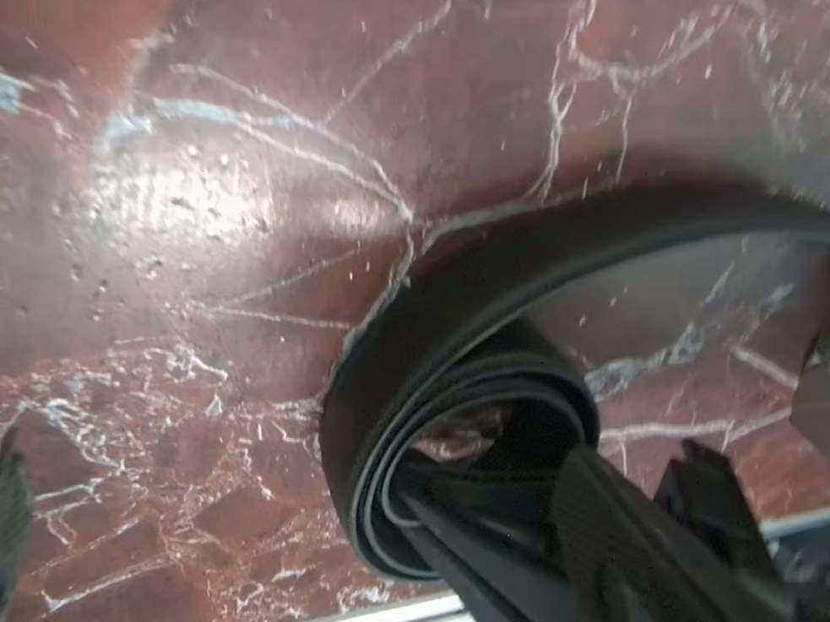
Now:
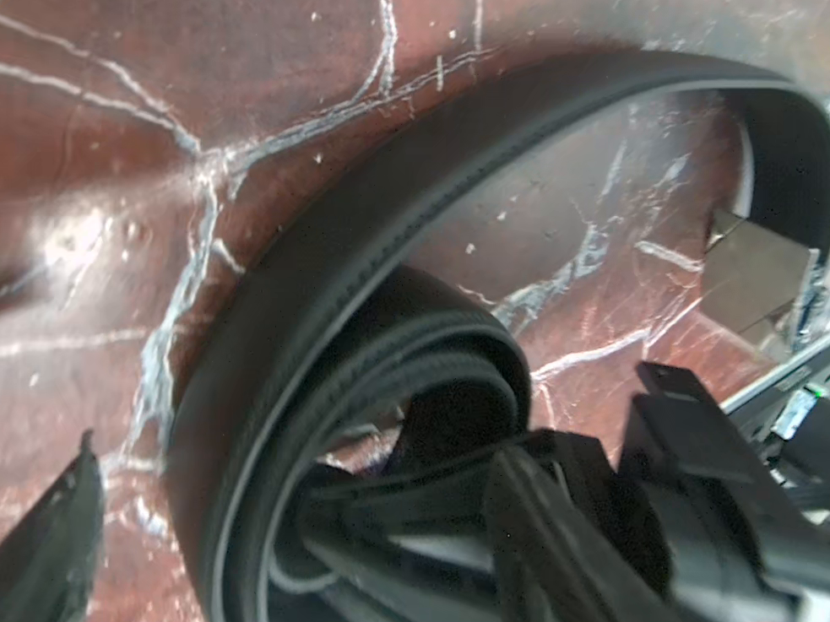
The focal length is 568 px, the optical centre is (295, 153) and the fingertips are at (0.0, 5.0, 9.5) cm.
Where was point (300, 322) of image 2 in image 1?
[442, 341]
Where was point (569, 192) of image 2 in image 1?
[675, 293]
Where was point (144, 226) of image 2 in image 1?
[366, 260]
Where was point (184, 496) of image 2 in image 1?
[335, 442]
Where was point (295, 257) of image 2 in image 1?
[457, 301]
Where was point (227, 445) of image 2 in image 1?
[375, 412]
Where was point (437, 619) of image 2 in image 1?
[489, 569]
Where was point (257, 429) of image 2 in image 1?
[400, 406]
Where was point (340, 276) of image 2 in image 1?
[476, 316]
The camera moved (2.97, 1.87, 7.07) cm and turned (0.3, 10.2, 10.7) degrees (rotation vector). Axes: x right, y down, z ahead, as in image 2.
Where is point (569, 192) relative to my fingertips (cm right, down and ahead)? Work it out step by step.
Same point in image 1: (675, 293)
Lens distortion: small, but non-square pixels can throw off triangulation
Estimated depth ≈ 20.4 cm
Right of the camera = (x - centre x) * depth / focal length = (569 - 295) * 20.4 / 568 = 9.8 cm
Down from the camera = (y - centre y) * depth / focal length = (192 - 153) * 20.4 / 568 = 1.4 cm
From the fingertips = (right, down, depth) - fingertips = (9.8, 1.4, 20.4) - (0.0, 5.0, 9.5) = (9.8, -3.6, 10.9) cm
Would closing now pinch that exact spot? no
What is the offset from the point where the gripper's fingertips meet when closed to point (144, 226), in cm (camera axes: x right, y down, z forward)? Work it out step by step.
Same point in image 1: (366, 260)
Lens distortion: small
Without the rotation = (366, 260) rotated by (-0.3, -10.2, -10.7) degrees = (284, 257)
Shift in x = 284 - 144 = 140 px
Pixels from centre = 284 - 295 = -11 px
Depth = (focal length * move right - pixels from centre * move ahead) / shift = (568 * 2.97 - (-11) * 7.07) / 140 = (1686.96 - (-77.77)) / 140 = 1764.73 / 140 = 12.6 cm
Right of the camera = (x - centre x) * depth / focal length = (144 - 295) * 12.6 / 568 = -3.3 cm
Down from the camera = (y - centre y) * depth / focal length = (226 - 153) * 12.6 / 568 = 1.6 cm
From the fingertips = (right, down, depth) - fingertips = (-3.3, 1.6, 12.6) - (0.0, 5.0, 9.5) = (-3.3, -3.4, 3.1) cm
Would closing now pinch that exact spot? no
